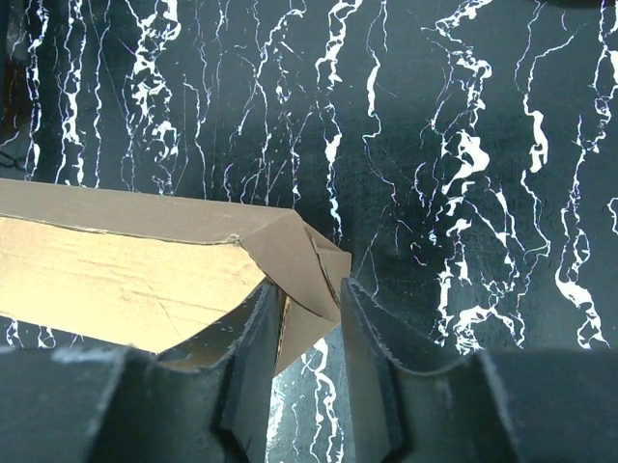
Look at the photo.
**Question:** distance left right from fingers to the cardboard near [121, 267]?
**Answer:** 95 millimeters to the left or so.

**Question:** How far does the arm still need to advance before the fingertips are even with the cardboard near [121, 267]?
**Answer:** Looks like 29 millimeters.

